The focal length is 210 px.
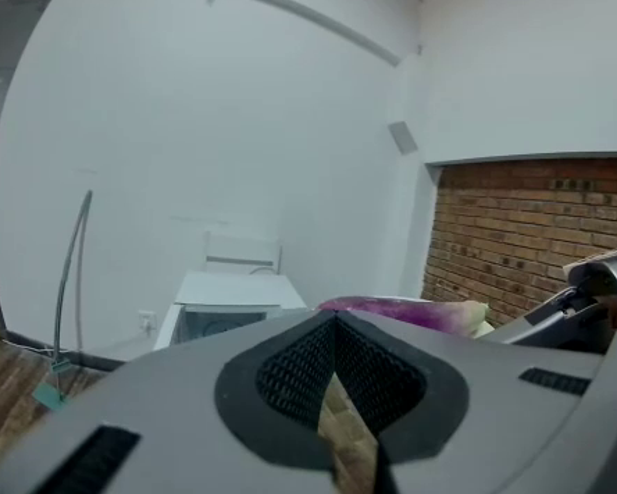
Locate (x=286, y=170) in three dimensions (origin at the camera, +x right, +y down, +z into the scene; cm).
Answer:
(-11.0, -37.0, 97.6)

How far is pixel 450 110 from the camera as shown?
89.1cm

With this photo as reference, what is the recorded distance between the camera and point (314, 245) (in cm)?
113.3

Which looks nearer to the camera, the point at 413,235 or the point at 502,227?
the point at 502,227

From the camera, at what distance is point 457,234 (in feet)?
3.512

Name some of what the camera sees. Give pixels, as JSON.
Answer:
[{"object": "eggplant", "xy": [399, 309]}]

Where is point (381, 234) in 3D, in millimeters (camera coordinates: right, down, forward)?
(466, -73, 1293)

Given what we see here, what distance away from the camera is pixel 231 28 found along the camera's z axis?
2.192 ft

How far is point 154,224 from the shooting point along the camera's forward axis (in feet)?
2.720

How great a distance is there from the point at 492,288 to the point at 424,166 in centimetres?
82.4

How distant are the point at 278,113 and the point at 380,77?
74.9 centimetres

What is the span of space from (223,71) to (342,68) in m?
0.662

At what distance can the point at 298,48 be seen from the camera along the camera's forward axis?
2.640 ft

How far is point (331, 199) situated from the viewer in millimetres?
1102

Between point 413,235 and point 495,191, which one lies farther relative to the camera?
point 413,235

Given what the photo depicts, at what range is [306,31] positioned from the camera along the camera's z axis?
2.568ft

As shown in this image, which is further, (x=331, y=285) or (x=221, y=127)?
(x=331, y=285)

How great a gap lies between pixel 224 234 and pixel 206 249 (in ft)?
0.348
